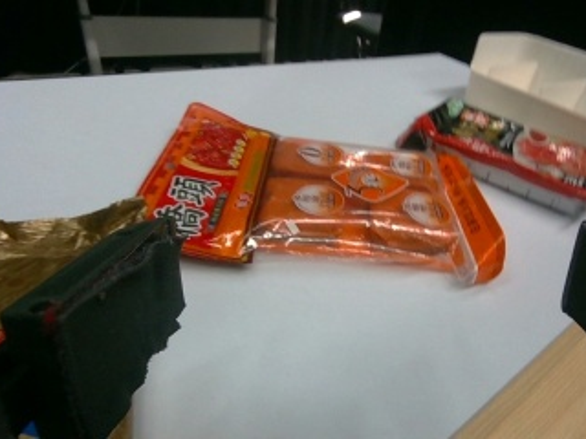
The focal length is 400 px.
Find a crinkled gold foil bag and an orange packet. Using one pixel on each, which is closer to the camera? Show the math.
Crinkled gold foil bag: at (15, 251), depth ≈ 20.5 cm
Orange packet: at (202, 187), depth ≈ 29.6 cm
Comparison: 20.5 < 29.6
Closer: crinkled gold foil bag
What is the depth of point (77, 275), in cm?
6.2
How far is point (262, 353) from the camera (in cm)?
20.5
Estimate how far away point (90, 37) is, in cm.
144.7
